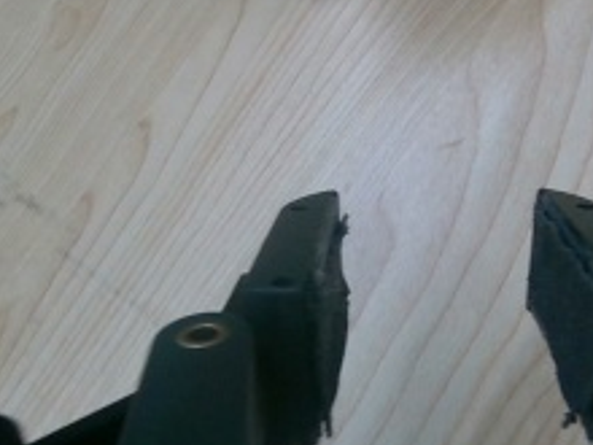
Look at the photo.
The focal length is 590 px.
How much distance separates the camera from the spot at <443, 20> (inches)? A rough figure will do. 8 inches.
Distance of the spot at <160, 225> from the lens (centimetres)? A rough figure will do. 21 centimetres.
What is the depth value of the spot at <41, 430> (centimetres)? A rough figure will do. 20 centimetres.
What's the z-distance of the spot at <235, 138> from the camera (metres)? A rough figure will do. 0.21 metres.
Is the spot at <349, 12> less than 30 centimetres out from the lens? Yes.
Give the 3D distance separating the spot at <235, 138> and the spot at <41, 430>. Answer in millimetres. 112 millimetres.
